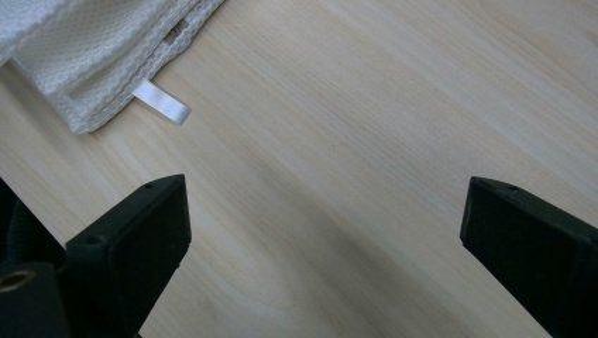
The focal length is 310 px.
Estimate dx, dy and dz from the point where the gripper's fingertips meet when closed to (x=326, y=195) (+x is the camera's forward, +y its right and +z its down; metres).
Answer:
(0.041, 0.005, 0.007)

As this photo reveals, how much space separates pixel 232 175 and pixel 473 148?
4.80 inches

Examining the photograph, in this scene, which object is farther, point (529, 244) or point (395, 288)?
point (395, 288)

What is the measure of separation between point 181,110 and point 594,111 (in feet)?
0.687

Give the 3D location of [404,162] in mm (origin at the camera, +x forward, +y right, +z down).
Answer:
(153, 53, -3)

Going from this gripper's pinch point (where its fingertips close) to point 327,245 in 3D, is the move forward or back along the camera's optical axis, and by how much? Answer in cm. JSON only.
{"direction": "forward", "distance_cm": 3.7}

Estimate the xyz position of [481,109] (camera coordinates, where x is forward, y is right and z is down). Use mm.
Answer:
(153, 92, -30)

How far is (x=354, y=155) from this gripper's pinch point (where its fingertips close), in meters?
0.049

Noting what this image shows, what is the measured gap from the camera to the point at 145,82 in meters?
0.173

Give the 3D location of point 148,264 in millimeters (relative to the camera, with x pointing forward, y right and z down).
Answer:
(71, -35, 22)

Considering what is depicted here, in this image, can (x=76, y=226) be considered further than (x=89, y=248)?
Yes

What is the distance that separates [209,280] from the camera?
15.3cm

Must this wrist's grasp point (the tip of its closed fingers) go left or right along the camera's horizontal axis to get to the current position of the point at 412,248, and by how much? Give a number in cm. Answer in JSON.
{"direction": "right", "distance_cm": 4.5}

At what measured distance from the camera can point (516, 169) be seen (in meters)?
0.147

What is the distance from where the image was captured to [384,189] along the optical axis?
15.1cm

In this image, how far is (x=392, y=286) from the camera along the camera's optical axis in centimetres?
14.3

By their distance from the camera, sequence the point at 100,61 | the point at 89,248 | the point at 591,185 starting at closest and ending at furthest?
the point at 89,248 < the point at 591,185 < the point at 100,61

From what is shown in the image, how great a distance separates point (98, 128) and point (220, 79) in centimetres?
7.6

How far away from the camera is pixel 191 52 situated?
175 mm

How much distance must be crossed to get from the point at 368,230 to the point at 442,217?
0.116ft

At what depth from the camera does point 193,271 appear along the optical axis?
0.154 meters

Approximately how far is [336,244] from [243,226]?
0.047 m

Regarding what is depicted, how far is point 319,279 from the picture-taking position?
147mm

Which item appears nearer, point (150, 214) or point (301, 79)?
point (150, 214)

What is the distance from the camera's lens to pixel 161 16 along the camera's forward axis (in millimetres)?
174

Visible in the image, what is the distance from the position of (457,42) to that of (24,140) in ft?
0.817

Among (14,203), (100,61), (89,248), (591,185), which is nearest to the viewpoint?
(89,248)
